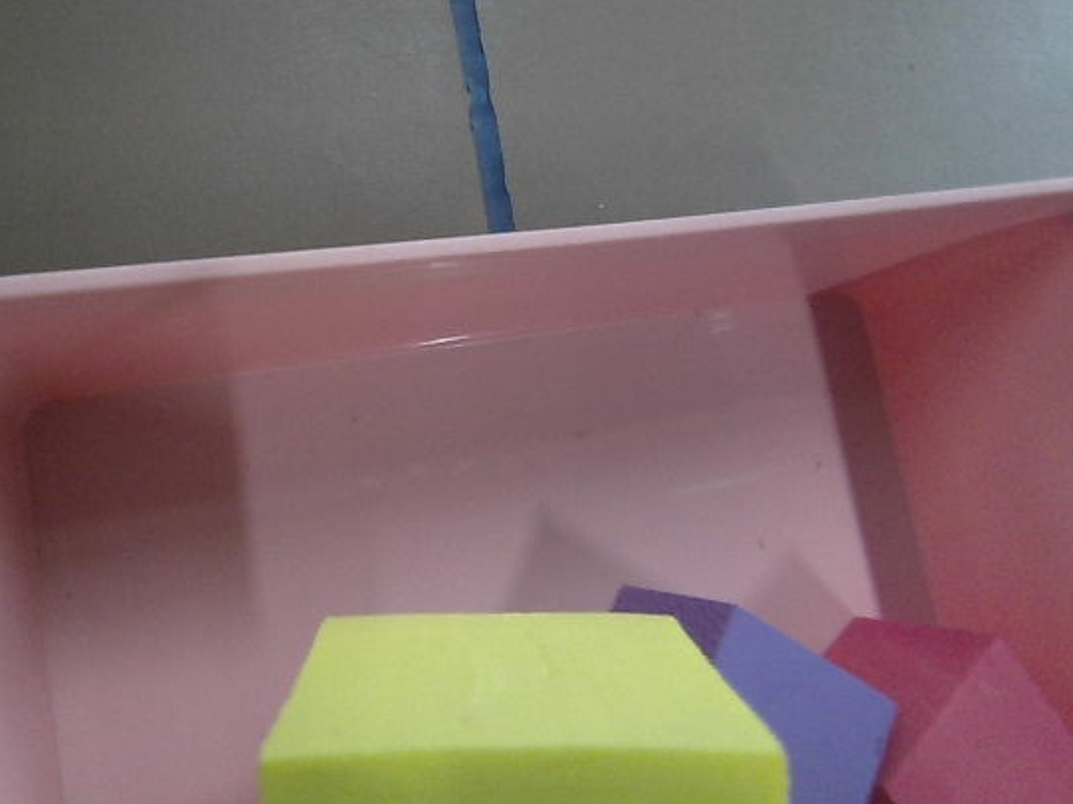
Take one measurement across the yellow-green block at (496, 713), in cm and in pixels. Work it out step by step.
True size ≈ 5.6 cm
Opposite edges: (280, 713), (753, 713)
Apparent size = 753 - 280 = 473 px
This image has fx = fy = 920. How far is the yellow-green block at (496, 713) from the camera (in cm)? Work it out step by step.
Distance = focal length × true size / apparent size = 920 × 5.6 / 473 = 10.9 cm
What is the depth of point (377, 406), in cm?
29.3
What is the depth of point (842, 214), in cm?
23.5
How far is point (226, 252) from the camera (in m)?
0.289
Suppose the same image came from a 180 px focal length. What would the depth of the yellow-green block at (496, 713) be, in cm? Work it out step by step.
Distance = focal length × true size / apparent size = 180 × 5.6 / 473 = 2.1 cm
